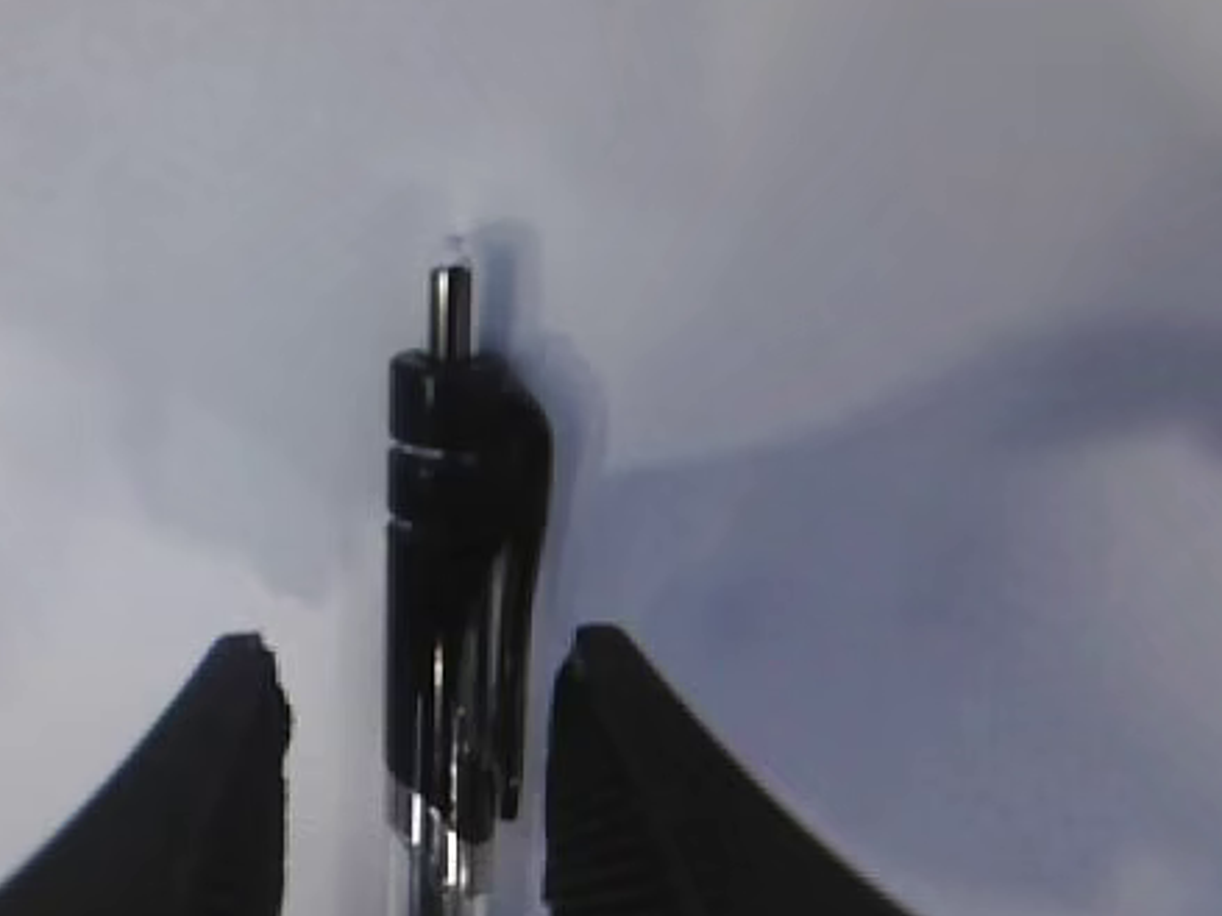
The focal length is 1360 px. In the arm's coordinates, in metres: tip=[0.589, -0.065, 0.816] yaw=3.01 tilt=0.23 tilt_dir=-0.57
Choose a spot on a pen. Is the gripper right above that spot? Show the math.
Pen: pixel (471, 458)
Spot straight below the gripper: (429, 602)
Gap right in the image ≈ 0.004 m
Gap up in the image ≈ 0.015 m
Image right, in the arm's axes = (cos(yaw), sin(yaw)) = (cos(3.01), sin(3.01)) = (-0.991, 0.131)
Image up, in the arm's axes = (-sin(yaw), cos(yaw)) = (-0.131, -0.991)
Move = gap right × image right + gap up × image up = 0.004 × (-0.991, 0.131) + 0.015 × (-0.131, -0.991) = (-0.006, -0.014) m
New position = tip + move = (0.589, -0.065) + (-0.006, -0.014) = (0.583, -0.079) m
Length of the move = √((-0.006)² + (-0.014)²) = 0.015 m
Lined up (within 0.02 m)? 0.015 < 0.02, so yes
